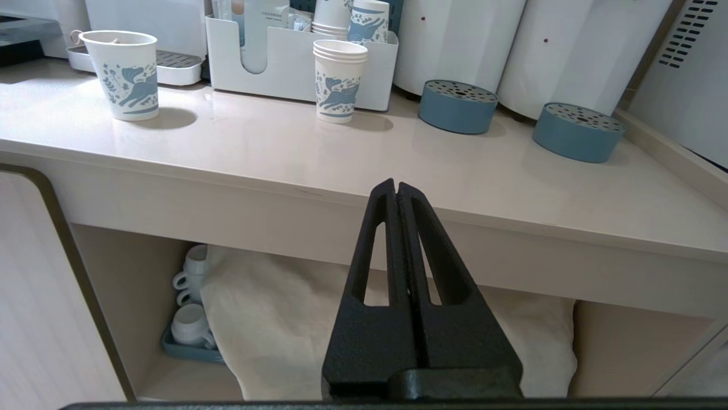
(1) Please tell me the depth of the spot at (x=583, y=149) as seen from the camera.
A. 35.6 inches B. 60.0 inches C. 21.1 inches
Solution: C. 21.1 inches
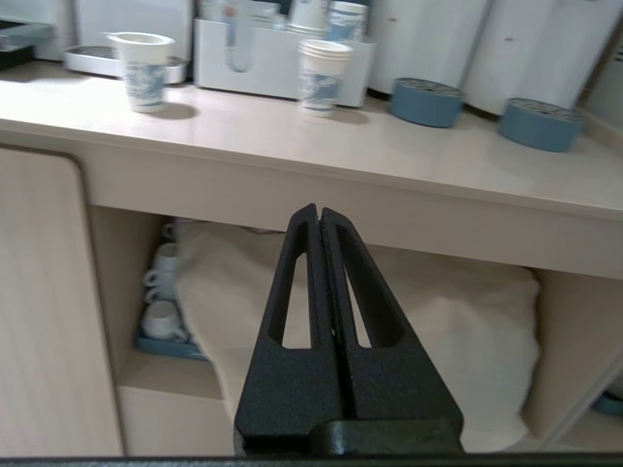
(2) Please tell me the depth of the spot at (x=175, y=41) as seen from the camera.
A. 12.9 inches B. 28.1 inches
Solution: B. 28.1 inches
